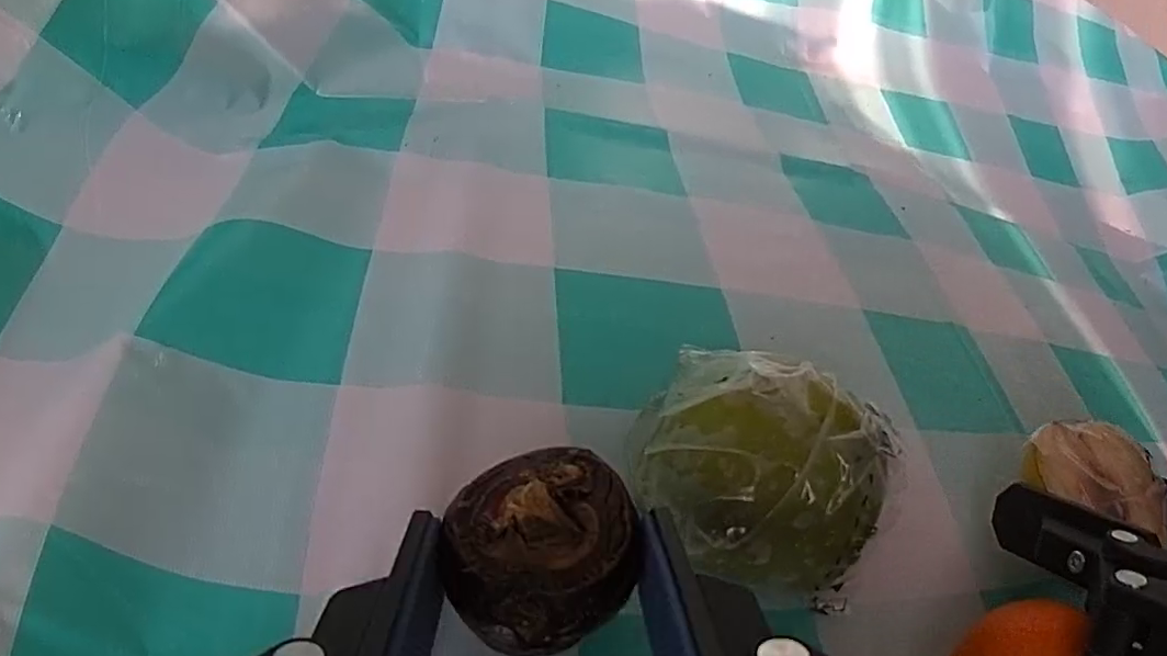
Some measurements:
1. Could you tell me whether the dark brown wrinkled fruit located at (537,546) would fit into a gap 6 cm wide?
yes
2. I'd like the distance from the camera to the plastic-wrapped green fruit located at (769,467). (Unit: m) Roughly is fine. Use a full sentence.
The plastic-wrapped green fruit located at (769,467) is at a depth of 0.13 m.
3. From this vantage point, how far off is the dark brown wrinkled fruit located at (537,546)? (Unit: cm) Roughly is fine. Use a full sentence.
The dark brown wrinkled fruit located at (537,546) sits 11 cm from the camera.
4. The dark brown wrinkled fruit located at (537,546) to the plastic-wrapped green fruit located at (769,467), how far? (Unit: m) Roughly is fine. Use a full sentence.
Measured point to point, the dark brown wrinkled fruit located at (537,546) and the plastic-wrapped green fruit located at (769,467) are 0.05 m apart.
